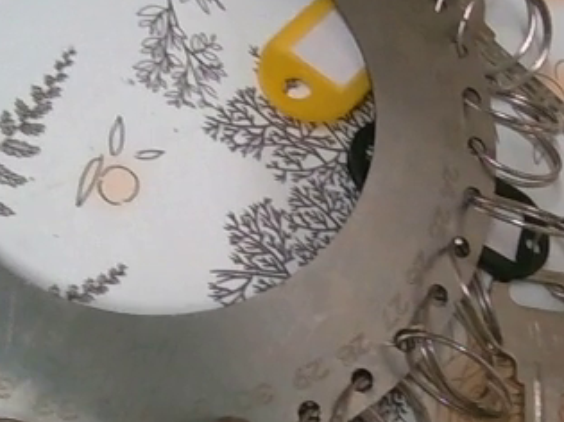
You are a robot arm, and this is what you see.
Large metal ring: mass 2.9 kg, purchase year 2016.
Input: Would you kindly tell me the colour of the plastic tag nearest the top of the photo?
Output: The tag nearest the top is yellow.
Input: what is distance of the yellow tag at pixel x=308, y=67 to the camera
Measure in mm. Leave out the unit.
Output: 146
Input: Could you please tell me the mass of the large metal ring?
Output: The large metal ring has a mass of 2.9 kg.
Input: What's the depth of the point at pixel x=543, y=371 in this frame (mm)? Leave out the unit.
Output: 141
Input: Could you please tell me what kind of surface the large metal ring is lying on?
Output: A white surface with plant prints
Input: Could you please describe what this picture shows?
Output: A large flat metal ring with numbered holes holds small split rings and tags, resting on a white surface printed with plant designs.
